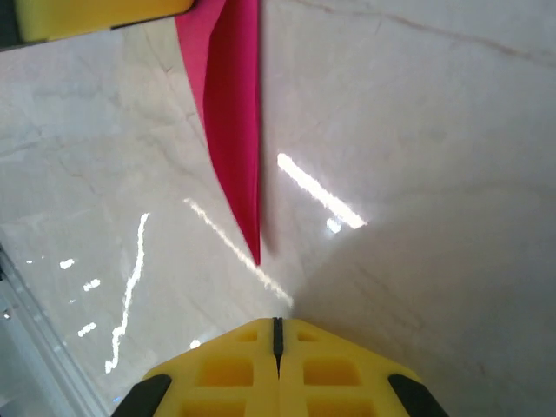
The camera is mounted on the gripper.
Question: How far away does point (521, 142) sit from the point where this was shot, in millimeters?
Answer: Approximately 53 mm.

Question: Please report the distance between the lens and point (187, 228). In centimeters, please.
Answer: Depth: 11 cm.

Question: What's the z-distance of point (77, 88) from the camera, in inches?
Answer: Somewhere near 5 in.

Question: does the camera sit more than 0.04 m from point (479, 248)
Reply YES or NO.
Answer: YES

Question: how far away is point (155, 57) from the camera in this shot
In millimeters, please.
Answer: Point (155, 57) sits about 101 mm away.

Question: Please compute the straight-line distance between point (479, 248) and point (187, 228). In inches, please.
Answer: Around 3 in.

